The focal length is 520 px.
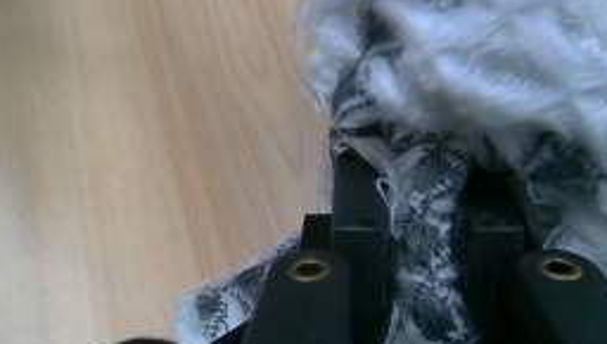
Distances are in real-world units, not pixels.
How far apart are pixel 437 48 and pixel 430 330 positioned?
4.2cm

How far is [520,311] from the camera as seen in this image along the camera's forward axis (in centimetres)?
6.5

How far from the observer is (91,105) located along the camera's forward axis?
190mm

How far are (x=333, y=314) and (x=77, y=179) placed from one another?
0.133 metres

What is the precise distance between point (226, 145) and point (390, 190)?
0.114 metres

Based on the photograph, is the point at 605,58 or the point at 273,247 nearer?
the point at 605,58

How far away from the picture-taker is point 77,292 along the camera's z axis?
0.150 metres

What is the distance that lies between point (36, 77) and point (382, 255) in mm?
166

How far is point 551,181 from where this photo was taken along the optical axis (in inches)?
3.02

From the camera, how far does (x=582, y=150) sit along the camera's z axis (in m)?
0.071

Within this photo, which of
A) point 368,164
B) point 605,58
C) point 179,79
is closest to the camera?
point 605,58

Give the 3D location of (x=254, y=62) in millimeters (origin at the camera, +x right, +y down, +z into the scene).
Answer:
(-20, -46, 218)

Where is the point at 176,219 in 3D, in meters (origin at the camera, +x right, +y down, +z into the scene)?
(-0.039, 0.015, 0.169)

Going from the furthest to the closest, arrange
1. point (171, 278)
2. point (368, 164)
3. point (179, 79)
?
point (179, 79) > point (171, 278) > point (368, 164)

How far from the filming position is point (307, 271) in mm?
74

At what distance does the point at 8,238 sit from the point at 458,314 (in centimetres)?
13.4

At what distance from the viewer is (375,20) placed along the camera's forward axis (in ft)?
0.261

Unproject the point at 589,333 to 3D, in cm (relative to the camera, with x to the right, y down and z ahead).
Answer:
(3.2, 1.8, 5.5)

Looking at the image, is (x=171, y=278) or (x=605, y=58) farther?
(x=171, y=278)

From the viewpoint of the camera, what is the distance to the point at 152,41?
0.705ft

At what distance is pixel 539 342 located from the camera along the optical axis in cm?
5.9

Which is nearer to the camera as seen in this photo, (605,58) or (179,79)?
(605,58)
